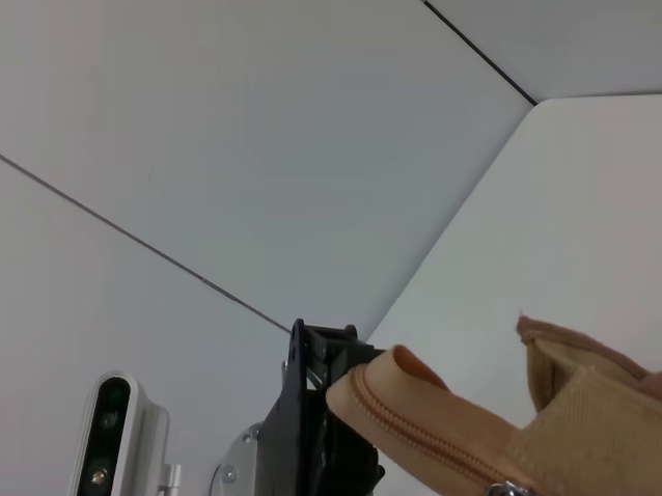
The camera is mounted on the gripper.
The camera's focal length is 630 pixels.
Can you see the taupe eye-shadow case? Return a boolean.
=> false
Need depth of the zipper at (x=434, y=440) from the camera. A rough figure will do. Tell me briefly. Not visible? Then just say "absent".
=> Close to 16 cm.
